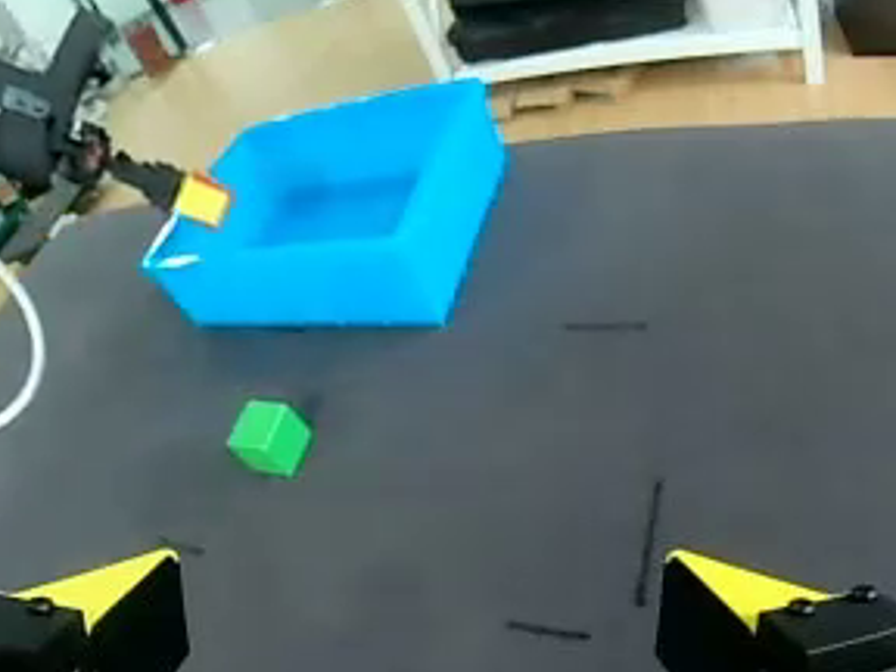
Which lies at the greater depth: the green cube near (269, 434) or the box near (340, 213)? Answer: The box.
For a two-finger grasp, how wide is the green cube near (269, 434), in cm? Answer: Approximately 4.2 cm.
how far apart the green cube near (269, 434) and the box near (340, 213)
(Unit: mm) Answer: Approximately 225 mm.
